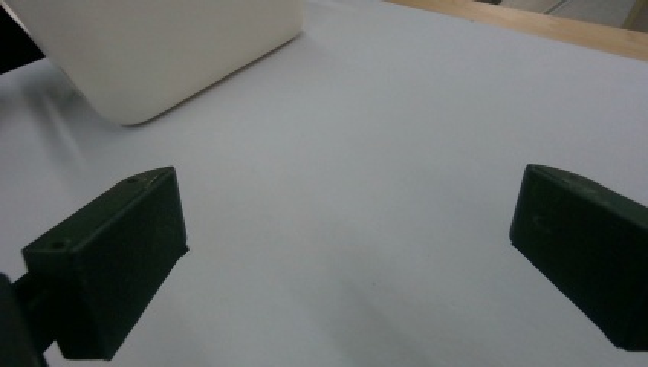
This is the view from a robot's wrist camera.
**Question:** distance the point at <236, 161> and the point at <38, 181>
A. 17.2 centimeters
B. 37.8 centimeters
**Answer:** A

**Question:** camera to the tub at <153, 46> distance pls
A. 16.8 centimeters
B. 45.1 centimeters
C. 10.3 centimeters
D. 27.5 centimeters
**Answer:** D

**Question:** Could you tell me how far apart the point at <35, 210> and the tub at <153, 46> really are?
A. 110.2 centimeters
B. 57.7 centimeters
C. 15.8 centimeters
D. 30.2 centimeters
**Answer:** C

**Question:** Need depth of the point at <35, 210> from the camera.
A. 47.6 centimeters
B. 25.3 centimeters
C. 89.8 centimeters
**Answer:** B

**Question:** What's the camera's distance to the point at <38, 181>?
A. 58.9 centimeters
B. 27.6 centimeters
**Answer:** B

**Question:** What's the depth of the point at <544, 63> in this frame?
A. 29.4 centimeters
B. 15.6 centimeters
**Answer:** A

